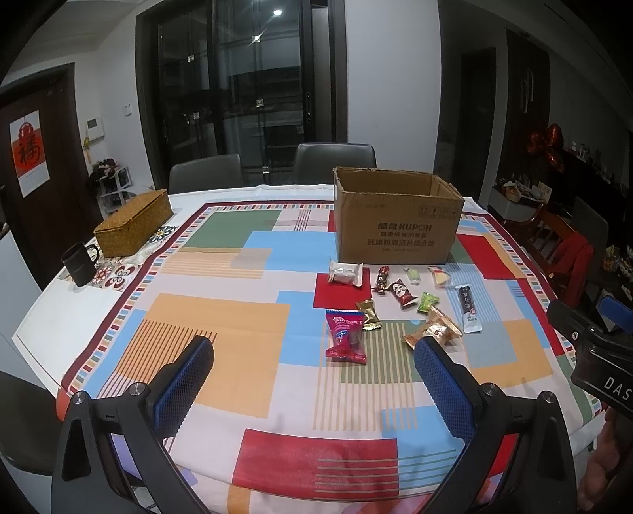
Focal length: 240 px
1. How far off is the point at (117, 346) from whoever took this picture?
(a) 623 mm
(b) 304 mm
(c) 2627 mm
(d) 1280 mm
(b) 304 mm
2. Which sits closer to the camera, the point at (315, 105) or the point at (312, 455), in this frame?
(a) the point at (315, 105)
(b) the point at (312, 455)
(b) the point at (312, 455)
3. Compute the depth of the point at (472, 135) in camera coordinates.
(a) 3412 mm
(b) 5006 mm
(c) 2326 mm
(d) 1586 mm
(c) 2326 mm
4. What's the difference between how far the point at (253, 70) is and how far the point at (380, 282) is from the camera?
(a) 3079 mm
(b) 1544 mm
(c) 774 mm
(c) 774 mm
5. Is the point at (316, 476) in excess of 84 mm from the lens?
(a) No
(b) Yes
(b) Yes
